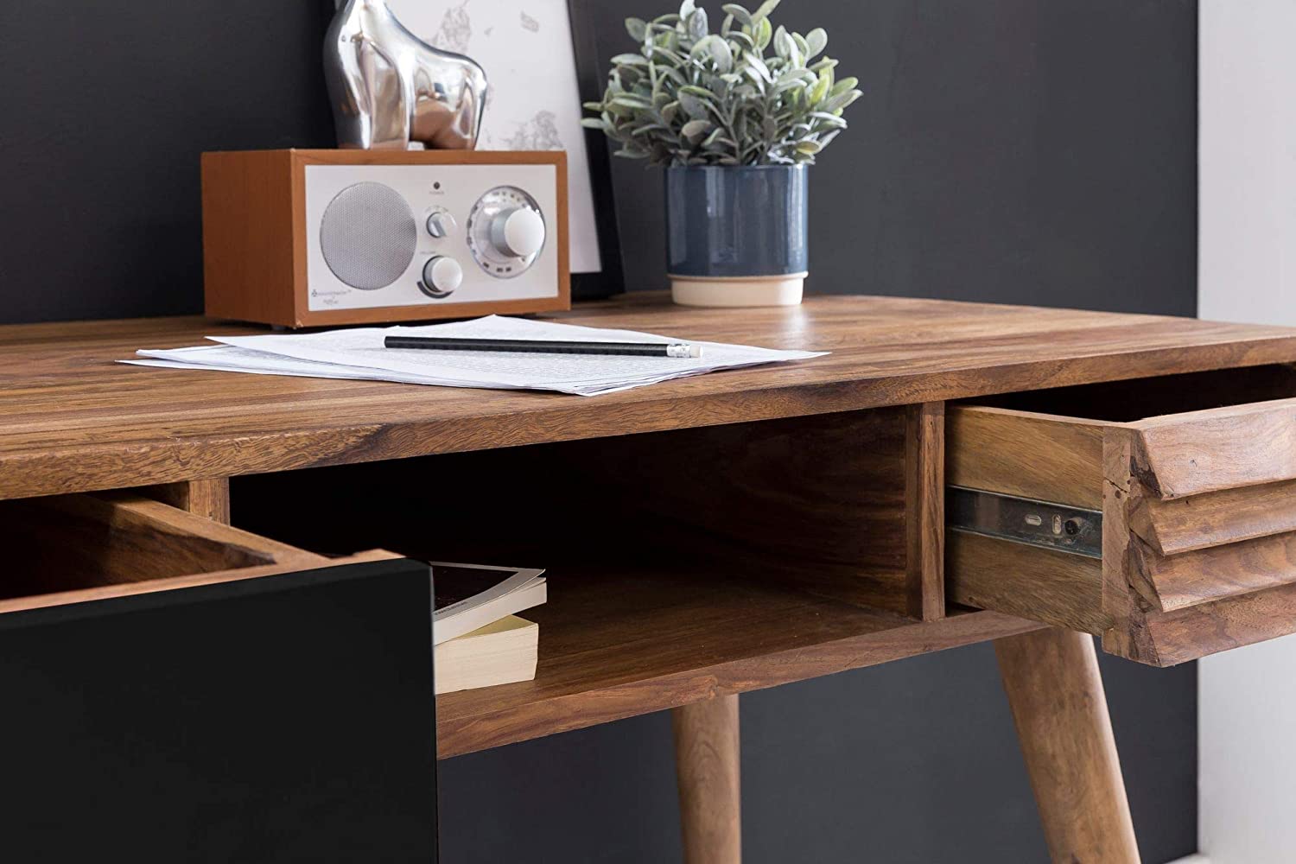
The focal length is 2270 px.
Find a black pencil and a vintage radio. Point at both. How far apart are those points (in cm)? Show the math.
Black pencil: at (546, 346), depth: about 119.7 cm
Vintage radio: at (384, 233), depth: about 138.1 cm
Gap in the image plane: about 13.1 cm
Depth gap = 138.1 - 119.7 = 18.4 cm
Distance = sqrt(gap in the image plane^2 + depth gap^2) = sqrt(13.1^2 + 18.4^2) = 22.6 cm
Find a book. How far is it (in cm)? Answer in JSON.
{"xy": [479, 596], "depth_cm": 113.2}
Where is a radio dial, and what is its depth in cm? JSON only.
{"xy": [505, 232], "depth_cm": 141.6}
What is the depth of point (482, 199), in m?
1.421
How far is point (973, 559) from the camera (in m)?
1.207
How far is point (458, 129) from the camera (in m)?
1.453
